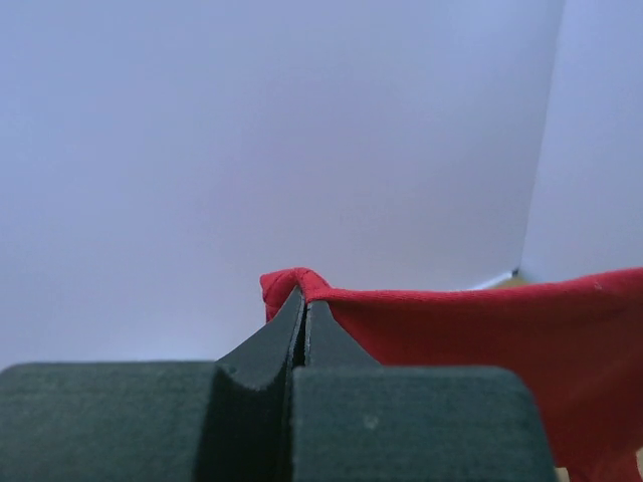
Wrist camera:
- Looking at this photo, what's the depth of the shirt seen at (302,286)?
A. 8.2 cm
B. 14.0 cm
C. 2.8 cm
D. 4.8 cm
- B
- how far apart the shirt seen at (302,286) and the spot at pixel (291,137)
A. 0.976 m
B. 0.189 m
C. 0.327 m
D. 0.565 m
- D
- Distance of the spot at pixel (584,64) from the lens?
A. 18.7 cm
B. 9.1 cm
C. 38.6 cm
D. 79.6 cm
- D
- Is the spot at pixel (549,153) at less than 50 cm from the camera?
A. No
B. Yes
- A
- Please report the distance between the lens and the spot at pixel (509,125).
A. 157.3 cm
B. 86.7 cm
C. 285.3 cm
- B
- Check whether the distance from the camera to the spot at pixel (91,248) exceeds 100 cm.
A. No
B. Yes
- A
